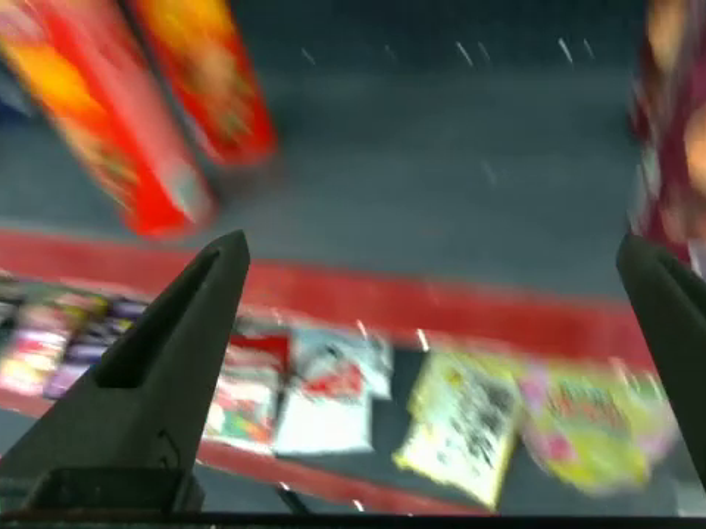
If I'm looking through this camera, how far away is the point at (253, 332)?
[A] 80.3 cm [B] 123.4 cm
A
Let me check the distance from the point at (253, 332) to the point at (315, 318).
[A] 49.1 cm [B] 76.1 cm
A
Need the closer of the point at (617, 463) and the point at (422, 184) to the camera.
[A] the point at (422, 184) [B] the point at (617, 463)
A
